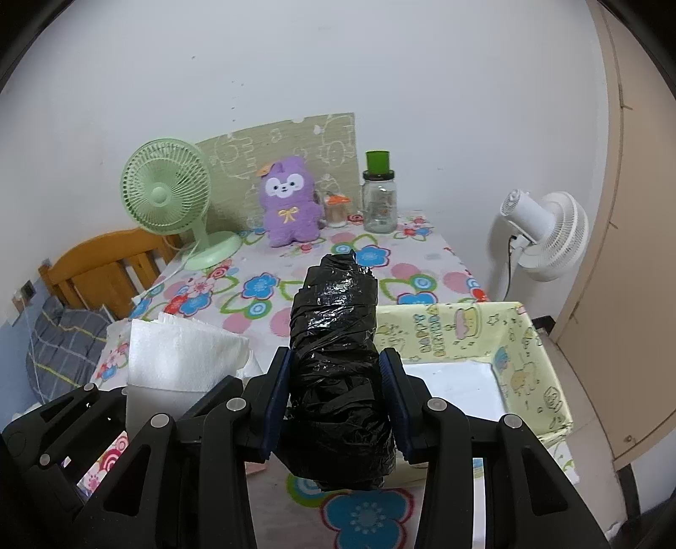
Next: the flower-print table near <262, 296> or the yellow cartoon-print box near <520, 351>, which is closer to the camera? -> yellow cartoon-print box
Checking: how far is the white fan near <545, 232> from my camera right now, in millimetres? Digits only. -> 532
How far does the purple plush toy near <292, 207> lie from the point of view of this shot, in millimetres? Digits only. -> 554
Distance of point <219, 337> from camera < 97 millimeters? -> nope
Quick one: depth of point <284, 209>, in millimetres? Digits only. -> 553
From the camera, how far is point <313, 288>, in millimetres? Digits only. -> 123
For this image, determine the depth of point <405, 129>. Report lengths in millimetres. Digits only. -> 562
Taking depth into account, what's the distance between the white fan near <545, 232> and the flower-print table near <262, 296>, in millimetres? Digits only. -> 730
